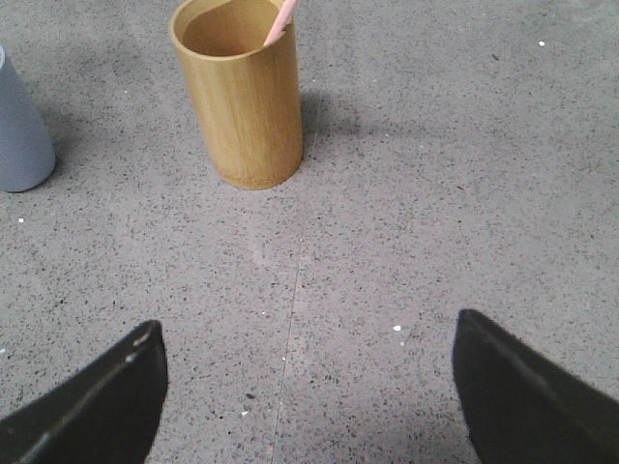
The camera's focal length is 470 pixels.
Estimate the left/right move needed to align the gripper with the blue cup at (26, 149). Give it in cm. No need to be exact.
Roughly 22 cm left.

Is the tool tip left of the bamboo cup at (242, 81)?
no

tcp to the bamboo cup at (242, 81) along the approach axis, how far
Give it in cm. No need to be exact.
Around 21 cm forward.

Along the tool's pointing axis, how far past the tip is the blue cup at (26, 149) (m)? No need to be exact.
Roughly 0.27 m ahead of the tips.

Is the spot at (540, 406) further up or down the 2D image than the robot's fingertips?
In the 2D image, the spot at (540, 406) appears further down.

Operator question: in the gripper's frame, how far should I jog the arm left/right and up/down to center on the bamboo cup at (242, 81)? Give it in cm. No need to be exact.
Shift 4 cm left and 5 cm up.

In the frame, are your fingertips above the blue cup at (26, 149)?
No.

